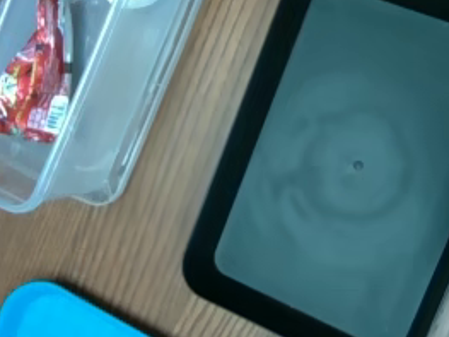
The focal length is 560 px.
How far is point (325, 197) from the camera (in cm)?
43.5
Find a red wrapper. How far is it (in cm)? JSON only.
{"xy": [28, 101], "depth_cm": 45.6}
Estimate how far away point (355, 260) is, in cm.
43.1
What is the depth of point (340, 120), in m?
0.432
